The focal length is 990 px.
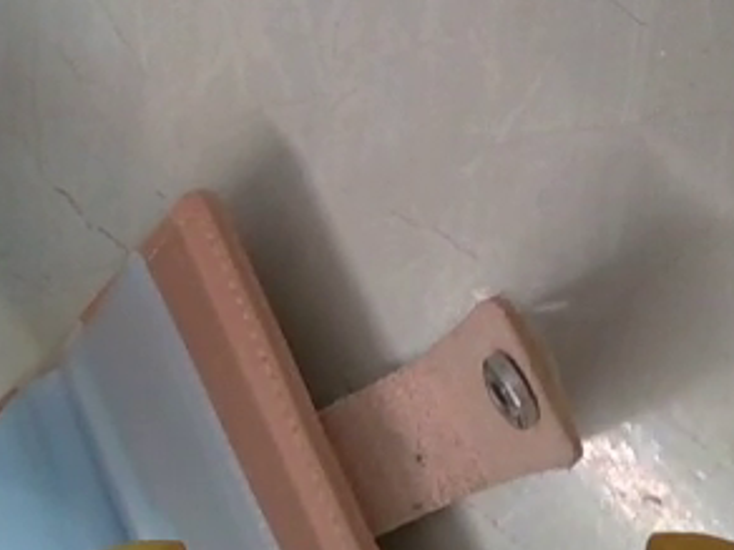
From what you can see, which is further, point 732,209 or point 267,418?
point 267,418

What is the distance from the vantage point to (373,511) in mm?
159

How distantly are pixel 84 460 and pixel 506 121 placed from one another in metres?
0.12

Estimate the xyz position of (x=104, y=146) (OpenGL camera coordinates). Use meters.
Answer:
(-0.054, 0.026, -0.203)

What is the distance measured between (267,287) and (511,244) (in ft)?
0.17

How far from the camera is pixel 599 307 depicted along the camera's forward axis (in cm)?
13.1

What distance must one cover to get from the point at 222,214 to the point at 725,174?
0.265ft

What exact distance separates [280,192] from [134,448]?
2.50 inches

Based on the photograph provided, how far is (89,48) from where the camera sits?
0.20 metres

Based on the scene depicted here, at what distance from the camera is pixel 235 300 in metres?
0.16

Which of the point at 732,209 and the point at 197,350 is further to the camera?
the point at 197,350

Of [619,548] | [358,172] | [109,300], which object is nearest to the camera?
[619,548]

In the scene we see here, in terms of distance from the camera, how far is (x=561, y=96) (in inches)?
5.08

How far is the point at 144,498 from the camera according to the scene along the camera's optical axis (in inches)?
7.82

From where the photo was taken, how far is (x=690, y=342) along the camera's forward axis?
0.12 metres

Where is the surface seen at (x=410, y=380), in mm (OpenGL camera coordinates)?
(7, -16, -150)

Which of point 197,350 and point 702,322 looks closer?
point 702,322

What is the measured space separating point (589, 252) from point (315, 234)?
0.169 ft

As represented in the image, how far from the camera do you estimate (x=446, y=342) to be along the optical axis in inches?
5.68

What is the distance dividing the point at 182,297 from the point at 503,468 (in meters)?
0.07

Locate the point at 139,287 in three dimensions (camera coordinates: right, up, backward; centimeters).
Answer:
(-4.2, -0.2, -18.7)

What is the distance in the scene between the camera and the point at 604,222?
128 mm

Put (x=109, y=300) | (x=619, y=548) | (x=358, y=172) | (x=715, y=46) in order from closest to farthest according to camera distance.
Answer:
(x=715, y=46)
(x=619, y=548)
(x=358, y=172)
(x=109, y=300)
